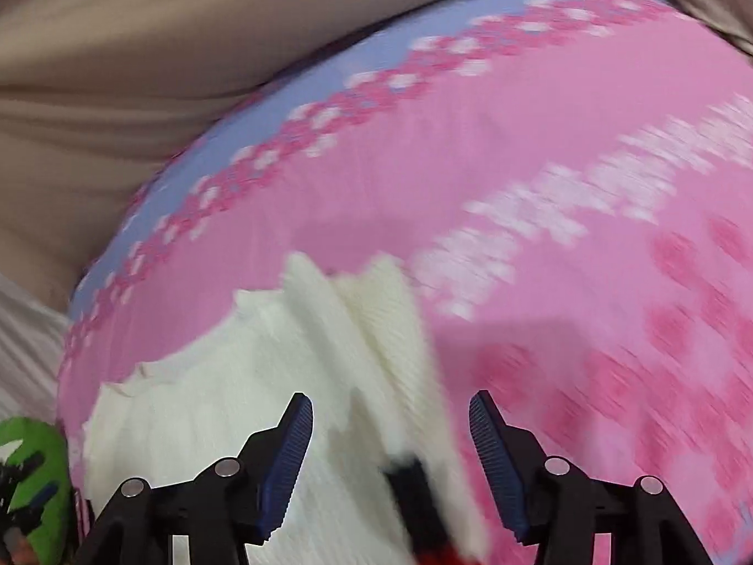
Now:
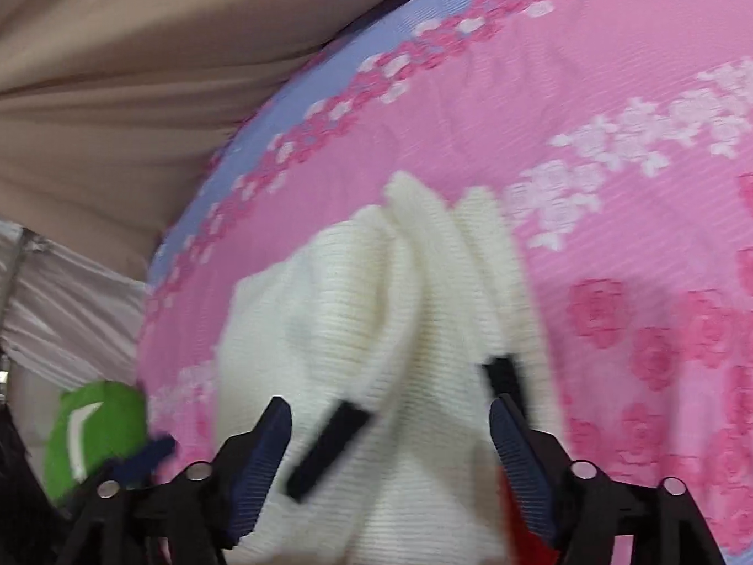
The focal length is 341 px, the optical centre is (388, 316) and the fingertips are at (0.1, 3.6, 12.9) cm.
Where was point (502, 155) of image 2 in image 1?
[419, 219]
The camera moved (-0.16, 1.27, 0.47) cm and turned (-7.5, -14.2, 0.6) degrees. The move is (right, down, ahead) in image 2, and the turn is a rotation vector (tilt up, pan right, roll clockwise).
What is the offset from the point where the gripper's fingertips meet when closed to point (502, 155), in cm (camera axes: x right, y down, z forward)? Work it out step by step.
In image 1: (419, 219)
Lens distortion: too large to triangulate
Estimated depth ≈ 20.0 cm
Right of the camera ≈ 7.6 cm
Down from the camera ≈ -10.7 cm
Offset = (right, down, depth) − fingertips = (7.6, -10.7, 20.0) − (0.1, 3.6, 12.9) = (7.5, -14.3, 7.1) cm
Would closing now pinch that exact spot? no
